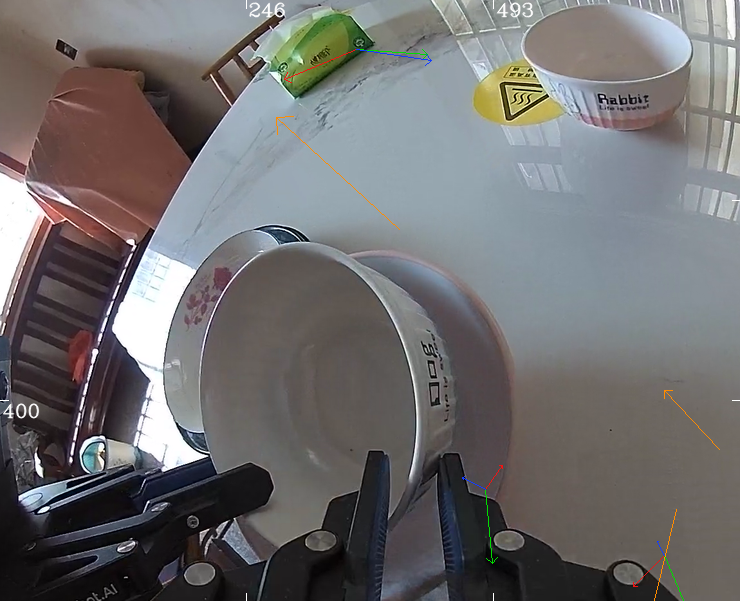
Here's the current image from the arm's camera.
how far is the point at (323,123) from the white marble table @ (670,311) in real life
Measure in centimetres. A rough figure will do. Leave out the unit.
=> 39
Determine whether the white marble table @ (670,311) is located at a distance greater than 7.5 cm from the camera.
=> yes
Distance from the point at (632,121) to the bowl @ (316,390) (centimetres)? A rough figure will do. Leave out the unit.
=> 24
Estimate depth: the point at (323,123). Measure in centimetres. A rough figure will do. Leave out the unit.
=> 42
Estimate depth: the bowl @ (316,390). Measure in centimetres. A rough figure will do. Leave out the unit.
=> 19
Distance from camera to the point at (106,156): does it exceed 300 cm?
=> no
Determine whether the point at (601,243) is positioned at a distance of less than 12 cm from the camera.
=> no
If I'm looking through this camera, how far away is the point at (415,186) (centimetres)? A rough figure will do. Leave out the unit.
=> 29
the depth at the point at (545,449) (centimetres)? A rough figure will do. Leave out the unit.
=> 17
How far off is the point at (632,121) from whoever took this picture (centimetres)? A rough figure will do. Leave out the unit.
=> 18
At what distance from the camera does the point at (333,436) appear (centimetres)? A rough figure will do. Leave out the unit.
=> 18
